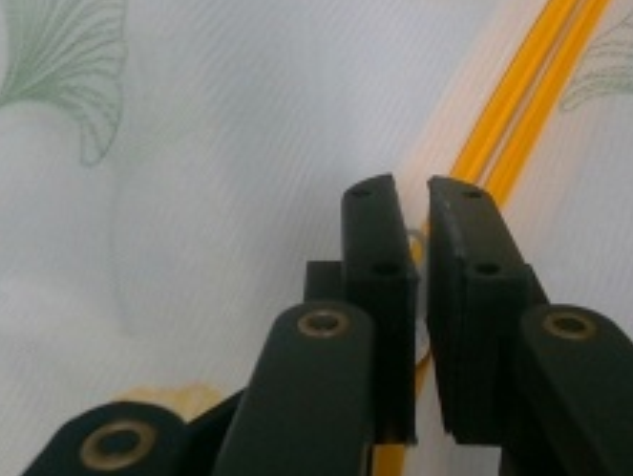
How far away does the point at x=12, y=417 sit from the point where this was shot? (Unit: centimeters) Use a full sentence.
Answer: The point at x=12, y=417 appears at a camera distance of 10.2 centimeters.
what depth is the orange zipper at x=542, y=75 at
(Unit: centimeters) Use a full sentence.
Answer: Relative to the camera, the orange zipper at x=542, y=75 sits at a depth of 12.1 centimeters.
Check: the point at x=216, y=219 nearer than 5 centimeters to camera? (yes/no)
Answer: no
Report the depth value at the point at x=602, y=90. (Unit: centimeters) Use a full sentence.
Answer: From the lens, the point at x=602, y=90 is about 12.0 centimeters away.
In this picture, how far from the camera is the point at x=267, y=119? (Unit: centimeters) Use a full sentence.
Answer: The depth of the point at x=267, y=119 is 11.8 centimeters.
